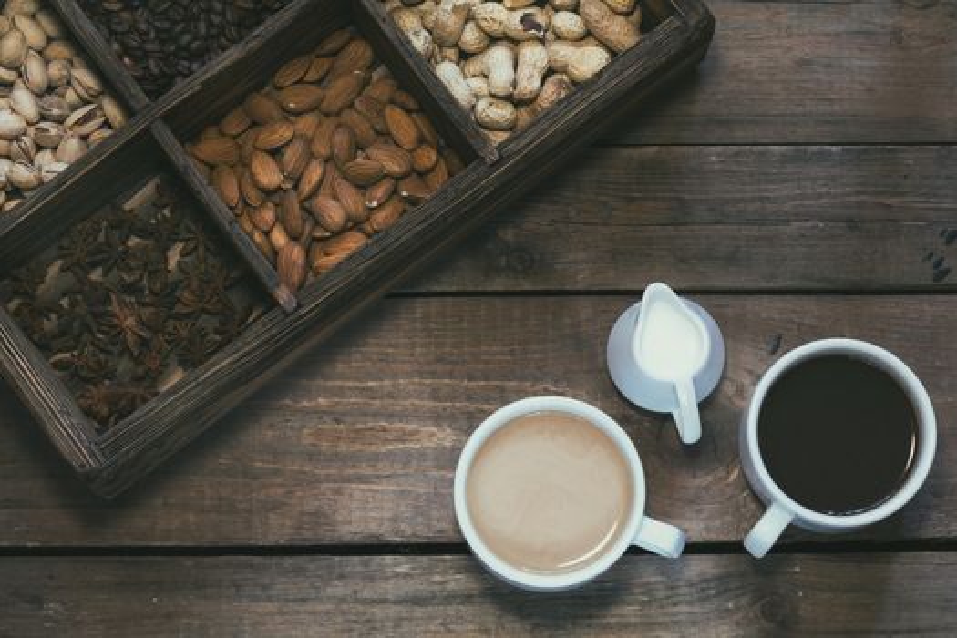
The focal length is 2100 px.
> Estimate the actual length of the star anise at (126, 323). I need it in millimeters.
About 31 millimeters.
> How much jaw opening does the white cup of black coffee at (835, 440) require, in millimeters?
About 91 millimeters.
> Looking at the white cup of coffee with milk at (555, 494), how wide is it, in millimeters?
About 94 millimeters.
